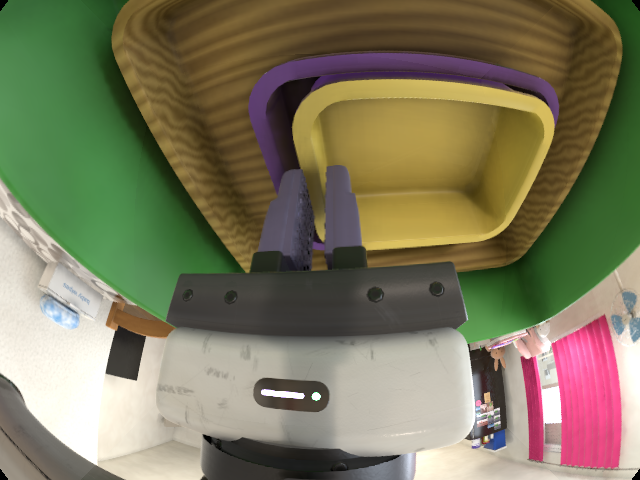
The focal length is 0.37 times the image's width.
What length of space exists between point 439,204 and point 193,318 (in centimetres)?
18.8

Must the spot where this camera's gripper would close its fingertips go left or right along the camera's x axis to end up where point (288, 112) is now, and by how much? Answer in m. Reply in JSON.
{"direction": "left", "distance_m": 0.021}

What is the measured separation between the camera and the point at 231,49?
4.22 inches

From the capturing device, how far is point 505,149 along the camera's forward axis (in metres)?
0.123

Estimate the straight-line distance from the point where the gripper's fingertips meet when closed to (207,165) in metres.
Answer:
0.093

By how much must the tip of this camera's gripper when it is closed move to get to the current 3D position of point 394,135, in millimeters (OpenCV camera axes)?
(52, -48, 21)

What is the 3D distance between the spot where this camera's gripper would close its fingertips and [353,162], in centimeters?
5.9

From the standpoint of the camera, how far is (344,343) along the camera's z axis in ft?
0.184

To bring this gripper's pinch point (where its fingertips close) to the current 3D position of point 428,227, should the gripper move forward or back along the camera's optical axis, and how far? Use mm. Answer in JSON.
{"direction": "forward", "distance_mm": 37}

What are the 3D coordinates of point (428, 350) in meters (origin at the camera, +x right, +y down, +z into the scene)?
(0.027, 0.027, 0.050)

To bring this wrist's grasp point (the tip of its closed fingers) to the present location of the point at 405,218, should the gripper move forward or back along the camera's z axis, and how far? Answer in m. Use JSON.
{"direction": "forward", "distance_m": 0.046}

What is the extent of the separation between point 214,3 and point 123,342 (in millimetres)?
2957

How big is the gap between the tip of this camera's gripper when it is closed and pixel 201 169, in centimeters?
9.0

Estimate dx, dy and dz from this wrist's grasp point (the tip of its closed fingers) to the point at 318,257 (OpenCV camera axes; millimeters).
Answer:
(-2, 44, 127)

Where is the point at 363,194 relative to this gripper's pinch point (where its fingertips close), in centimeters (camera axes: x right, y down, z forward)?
(3.7, -1.3, 6.5)

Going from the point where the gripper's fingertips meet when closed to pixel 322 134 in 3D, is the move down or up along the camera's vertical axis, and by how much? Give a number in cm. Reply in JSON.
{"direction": "up", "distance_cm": 4.5}

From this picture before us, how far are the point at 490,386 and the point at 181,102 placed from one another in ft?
13.117

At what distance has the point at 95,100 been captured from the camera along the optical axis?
77 millimetres

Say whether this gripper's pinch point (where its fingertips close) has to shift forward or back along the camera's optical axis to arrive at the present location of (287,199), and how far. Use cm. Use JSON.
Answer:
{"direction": "back", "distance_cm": 2.8}

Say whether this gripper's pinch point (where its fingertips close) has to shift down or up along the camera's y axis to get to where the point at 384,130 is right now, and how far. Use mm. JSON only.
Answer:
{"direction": "up", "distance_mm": 50}
